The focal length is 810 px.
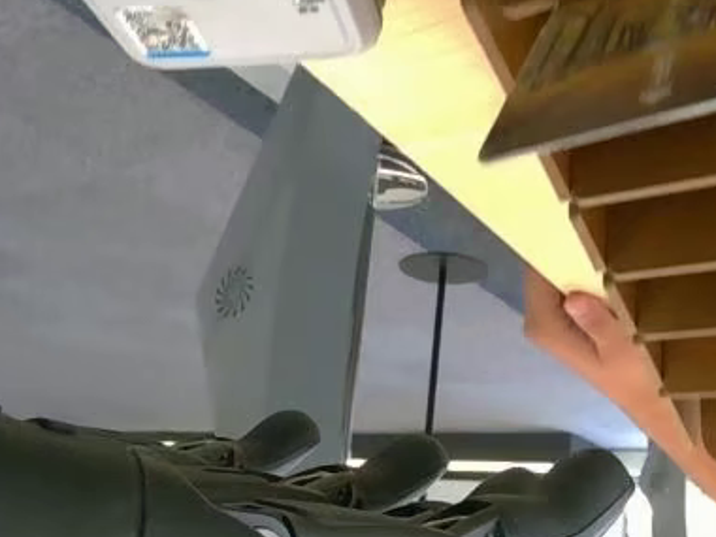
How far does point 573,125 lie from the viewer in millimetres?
120

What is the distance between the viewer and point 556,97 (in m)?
0.131

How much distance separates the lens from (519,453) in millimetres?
5984

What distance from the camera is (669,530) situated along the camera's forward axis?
348.6cm

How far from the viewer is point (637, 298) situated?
22.7cm

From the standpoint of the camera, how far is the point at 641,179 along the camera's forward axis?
7.29 inches

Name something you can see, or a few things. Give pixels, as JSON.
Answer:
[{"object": "room key card", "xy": [698, 23]}]

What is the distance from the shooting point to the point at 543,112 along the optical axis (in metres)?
0.129

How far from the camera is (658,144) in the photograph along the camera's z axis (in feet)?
0.613
